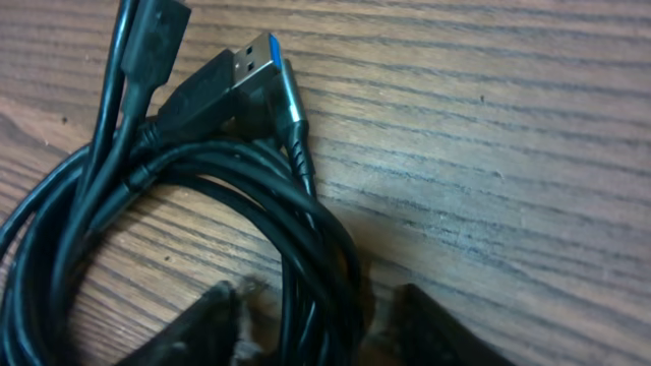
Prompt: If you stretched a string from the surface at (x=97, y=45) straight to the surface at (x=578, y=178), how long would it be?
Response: 18.6 centimeters

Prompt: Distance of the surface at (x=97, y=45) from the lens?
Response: 13.8 centimeters

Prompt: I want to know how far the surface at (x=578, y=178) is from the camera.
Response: 9.9 centimeters

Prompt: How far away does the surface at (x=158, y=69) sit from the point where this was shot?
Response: 9.3 centimeters

